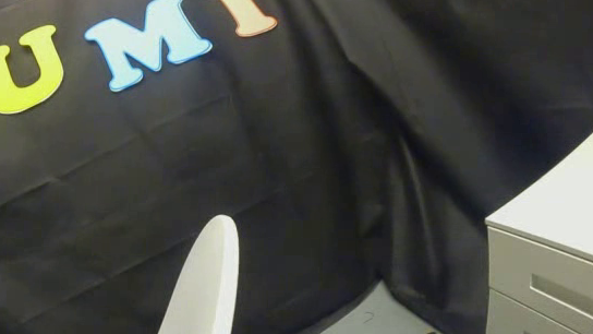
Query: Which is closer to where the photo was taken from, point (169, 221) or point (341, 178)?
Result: point (169, 221)
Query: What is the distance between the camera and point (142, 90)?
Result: 41.0 inches
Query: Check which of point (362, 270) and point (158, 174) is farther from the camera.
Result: point (362, 270)
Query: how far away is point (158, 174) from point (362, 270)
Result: 34.0 inches
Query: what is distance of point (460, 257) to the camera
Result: 42.5 inches
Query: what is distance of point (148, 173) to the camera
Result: 40.0 inches
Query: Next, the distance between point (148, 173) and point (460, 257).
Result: 41.5 inches
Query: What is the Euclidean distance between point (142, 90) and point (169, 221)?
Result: 19.3 inches
